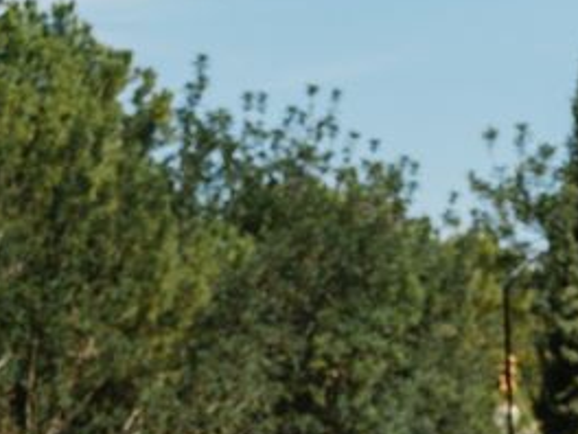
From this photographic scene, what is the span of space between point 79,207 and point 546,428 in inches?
263

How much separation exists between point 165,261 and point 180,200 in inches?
310

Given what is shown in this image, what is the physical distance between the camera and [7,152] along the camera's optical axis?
1146 inches

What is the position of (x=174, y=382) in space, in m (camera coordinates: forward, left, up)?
(31.36, 1.47, -2.11)

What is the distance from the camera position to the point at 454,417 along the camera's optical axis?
36.1m

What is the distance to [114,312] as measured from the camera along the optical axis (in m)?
29.8

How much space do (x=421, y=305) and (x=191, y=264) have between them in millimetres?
5980

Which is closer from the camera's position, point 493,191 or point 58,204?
point 58,204

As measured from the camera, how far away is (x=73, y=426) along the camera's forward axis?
30330 millimetres

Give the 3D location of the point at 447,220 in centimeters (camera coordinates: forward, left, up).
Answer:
(4058, -262, -5)

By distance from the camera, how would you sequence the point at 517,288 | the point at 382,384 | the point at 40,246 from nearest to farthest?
1. the point at 40,246
2. the point at 382,384
3. the point at 517,288

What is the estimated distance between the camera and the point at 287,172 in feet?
126

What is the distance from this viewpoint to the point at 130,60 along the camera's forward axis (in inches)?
1365

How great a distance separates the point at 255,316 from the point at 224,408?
260 cm

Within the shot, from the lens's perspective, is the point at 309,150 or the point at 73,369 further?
the point at 309,150

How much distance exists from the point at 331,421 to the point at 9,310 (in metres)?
7.58

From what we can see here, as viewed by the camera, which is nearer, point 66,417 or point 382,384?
point 66,417

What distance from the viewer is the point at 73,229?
29.5 meters

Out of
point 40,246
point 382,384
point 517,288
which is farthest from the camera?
point 517,288

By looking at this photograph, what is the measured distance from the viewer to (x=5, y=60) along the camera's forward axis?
3249 cm

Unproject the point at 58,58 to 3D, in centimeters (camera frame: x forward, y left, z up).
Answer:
(3180, 300, 206)

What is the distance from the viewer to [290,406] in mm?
35419

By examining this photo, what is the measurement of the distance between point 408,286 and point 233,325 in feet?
11.5
